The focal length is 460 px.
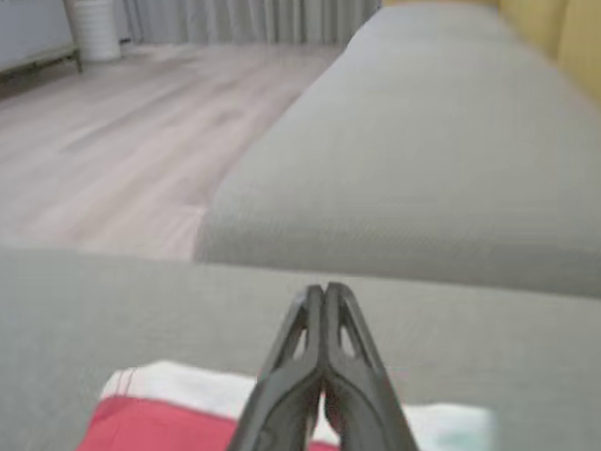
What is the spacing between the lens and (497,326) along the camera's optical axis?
28.0cm

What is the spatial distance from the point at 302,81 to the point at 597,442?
2.38 m

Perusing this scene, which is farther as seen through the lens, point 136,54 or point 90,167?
point 136,54

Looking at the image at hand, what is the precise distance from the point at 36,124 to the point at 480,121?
1.91 metres

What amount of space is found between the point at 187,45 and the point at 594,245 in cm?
354.5

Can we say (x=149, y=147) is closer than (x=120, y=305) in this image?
No

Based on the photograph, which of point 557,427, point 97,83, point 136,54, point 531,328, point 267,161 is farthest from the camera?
point 136,54

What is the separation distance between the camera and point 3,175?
151.5 centimetres

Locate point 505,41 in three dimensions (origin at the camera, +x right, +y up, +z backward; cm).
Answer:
(57.6, 51.5, -131.4)

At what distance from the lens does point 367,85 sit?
32.69 inches

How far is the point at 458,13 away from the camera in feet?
5.93

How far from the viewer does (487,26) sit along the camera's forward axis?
1550 mm

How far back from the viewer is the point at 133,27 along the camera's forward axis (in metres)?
3.65

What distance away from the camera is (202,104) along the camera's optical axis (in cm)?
211.6

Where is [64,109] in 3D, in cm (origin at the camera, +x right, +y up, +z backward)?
(-105.2, 51.4, -213.6)

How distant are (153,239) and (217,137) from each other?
697 mm

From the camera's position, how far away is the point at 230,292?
32.2 centimetres

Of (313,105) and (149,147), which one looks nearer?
(313,105)

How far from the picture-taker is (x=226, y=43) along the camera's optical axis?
3.48 metres

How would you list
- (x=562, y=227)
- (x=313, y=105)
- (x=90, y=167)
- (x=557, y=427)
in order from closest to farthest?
(x=557, y=427) → (x=562, y=227) → (x=313, y=105) → (x=90, y=167)

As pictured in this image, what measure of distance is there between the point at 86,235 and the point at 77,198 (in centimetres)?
22.6

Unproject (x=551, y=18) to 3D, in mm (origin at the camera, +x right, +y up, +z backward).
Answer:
(696, 574, -1290)

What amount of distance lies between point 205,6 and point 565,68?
293.0cm
